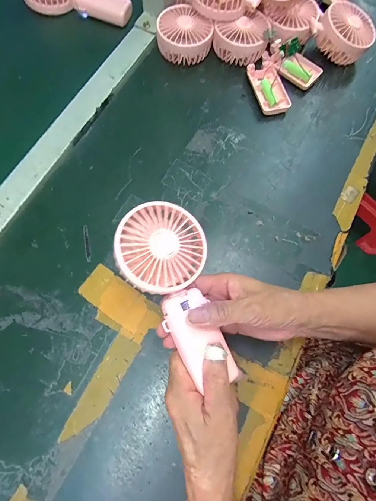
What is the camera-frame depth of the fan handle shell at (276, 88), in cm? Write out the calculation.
Edges: (253, 63), (275, 115)
True span across the line of sight ≈ 8.7 cm
Apparent span = √((275 − 253)² + (115 − 63)²) = 56 px
Focal length ≈ 290 px
Distance from the camera = focal length × true span / apparent span = 290 × 8.7 / 56 = 45.1 cm
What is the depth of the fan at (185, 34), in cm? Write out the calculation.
Edges: (184, 4), (184, 65)
True span across the line of sight ≈ 9.6 cm
Apparent span = 65 − 4 = 61 px
Distance from the camera = focal length × true span / apparent span = 290 × 9.6 / 61 = 45.6 cm
